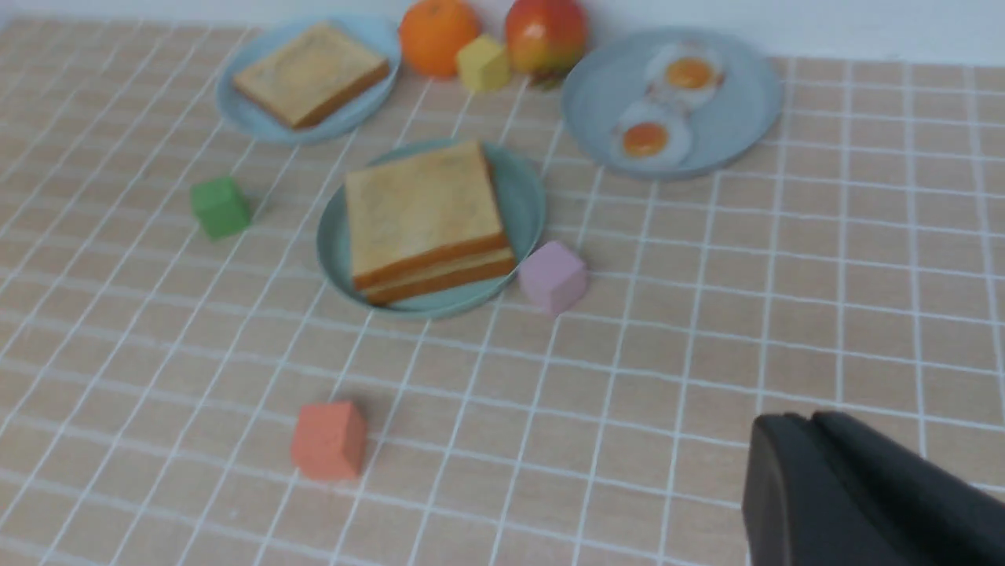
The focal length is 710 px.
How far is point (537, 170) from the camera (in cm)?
62.3
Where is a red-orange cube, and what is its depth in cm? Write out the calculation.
Position in the image: (329, 440)
Edge pixels: (329, 402), (329, 481)
Apparent span = 481 - 402 = 79 px
True span ≈ 5.2 cm
Depth = focal length × true span / apparent span = 710 × 5.2 / 79 = 46.7 cm
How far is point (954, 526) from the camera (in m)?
0.082
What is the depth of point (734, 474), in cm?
43.7
